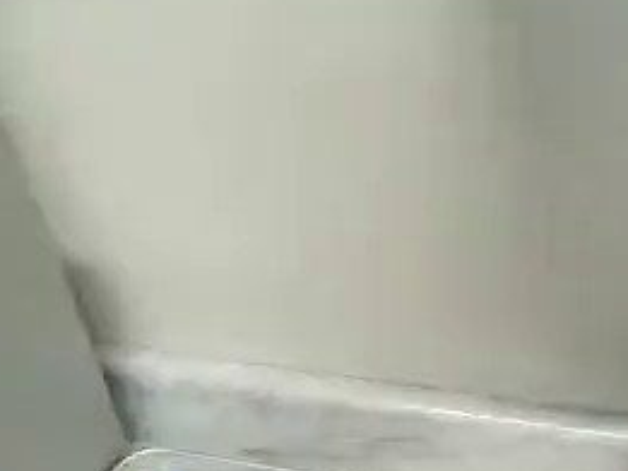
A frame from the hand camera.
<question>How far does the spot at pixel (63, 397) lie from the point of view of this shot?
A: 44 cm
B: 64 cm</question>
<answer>A</answer>
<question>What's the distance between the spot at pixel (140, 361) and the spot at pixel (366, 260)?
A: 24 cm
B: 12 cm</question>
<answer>A</answer>
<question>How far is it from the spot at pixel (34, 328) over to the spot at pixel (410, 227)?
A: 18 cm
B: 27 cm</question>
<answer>B</answer>
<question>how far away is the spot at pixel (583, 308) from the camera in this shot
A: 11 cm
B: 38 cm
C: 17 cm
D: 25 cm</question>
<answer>B</answer>
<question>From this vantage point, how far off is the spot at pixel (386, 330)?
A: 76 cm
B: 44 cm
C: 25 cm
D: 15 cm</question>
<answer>B</answer>
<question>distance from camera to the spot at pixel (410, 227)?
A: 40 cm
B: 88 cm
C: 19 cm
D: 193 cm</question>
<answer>A</answer>
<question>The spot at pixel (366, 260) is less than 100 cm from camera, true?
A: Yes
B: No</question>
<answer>A</answer>
